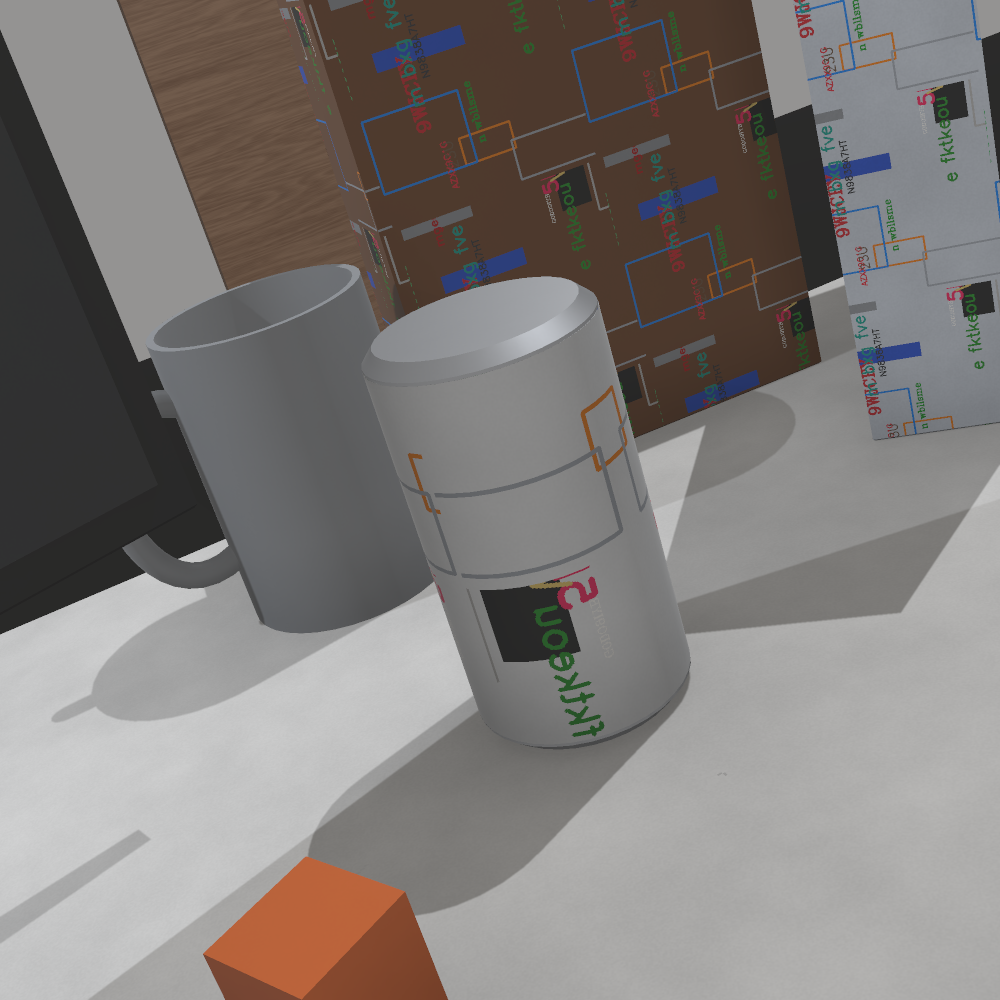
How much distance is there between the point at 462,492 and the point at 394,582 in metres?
0.149

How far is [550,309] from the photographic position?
1.140 feet

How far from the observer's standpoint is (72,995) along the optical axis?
34.9 cm

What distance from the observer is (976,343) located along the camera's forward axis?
478mm

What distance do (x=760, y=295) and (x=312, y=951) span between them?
367 mm

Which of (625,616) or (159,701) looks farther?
(159,701)

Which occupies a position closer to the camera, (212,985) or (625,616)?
(212,985)

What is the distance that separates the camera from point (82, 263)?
360 mm

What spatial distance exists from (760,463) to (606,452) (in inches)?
6.98

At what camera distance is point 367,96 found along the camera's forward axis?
1.612 feet

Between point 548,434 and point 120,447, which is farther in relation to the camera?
point 120,447

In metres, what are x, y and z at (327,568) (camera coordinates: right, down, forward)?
(-0.062, 0.024, 0.481)

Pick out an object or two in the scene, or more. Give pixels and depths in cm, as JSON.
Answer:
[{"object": "mug", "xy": [288, 451], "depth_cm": 46.2}]

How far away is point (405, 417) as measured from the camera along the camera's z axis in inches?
13.62

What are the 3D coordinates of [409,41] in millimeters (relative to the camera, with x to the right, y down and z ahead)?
(-33, -167, 490)

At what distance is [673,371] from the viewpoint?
56.7cm

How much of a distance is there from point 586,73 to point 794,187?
4.121 meters

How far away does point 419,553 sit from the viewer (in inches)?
19.56
